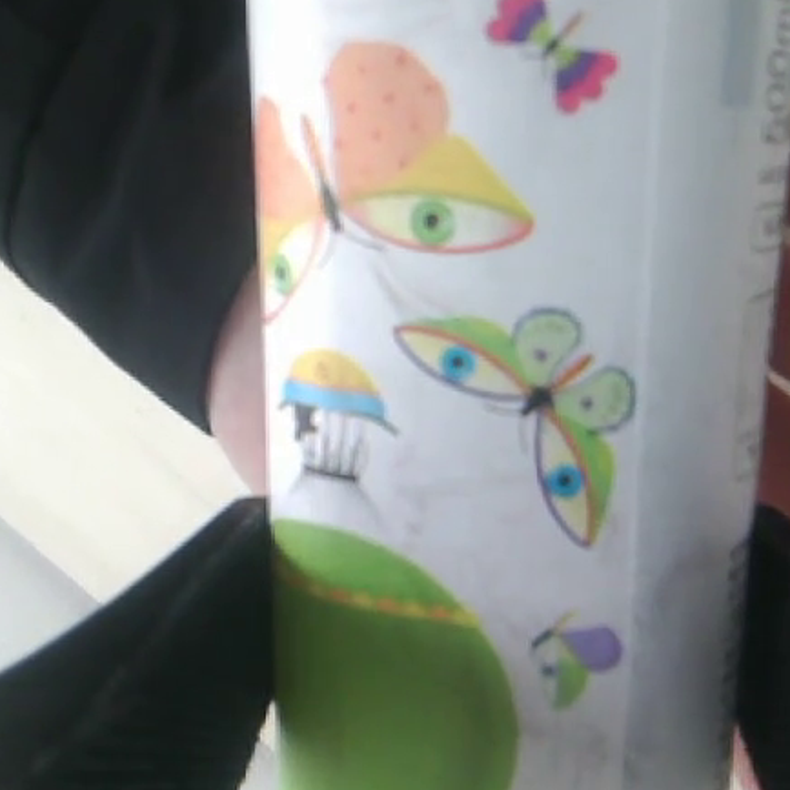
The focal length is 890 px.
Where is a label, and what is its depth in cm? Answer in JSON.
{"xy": [526, 142], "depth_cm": 7.4}
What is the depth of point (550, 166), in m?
0.07
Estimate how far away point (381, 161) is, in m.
0.08
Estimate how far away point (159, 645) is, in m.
0.08
